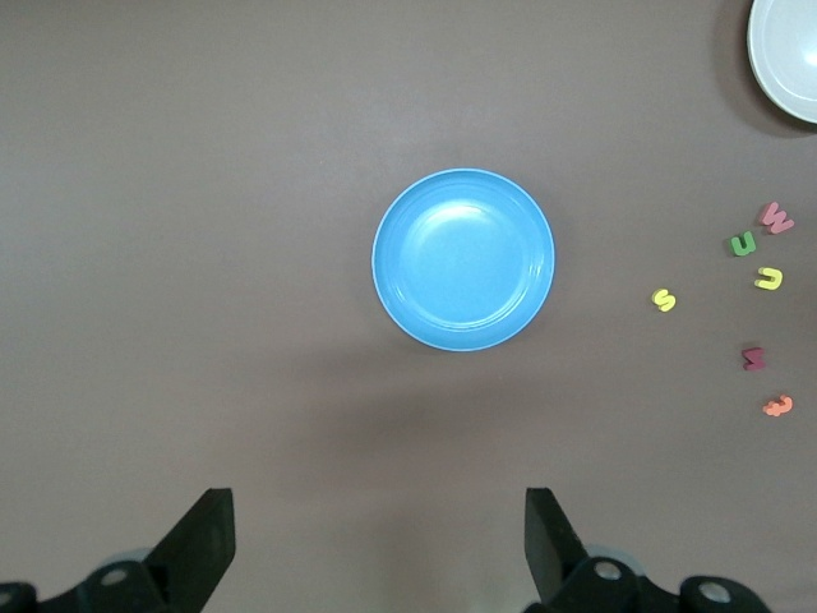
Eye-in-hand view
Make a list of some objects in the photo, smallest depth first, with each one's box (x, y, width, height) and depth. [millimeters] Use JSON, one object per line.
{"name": "pink letter", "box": [760, 202, 34, 33], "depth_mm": 541}
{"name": "blue plate", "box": [373, 169, 182, 182], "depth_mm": 554}

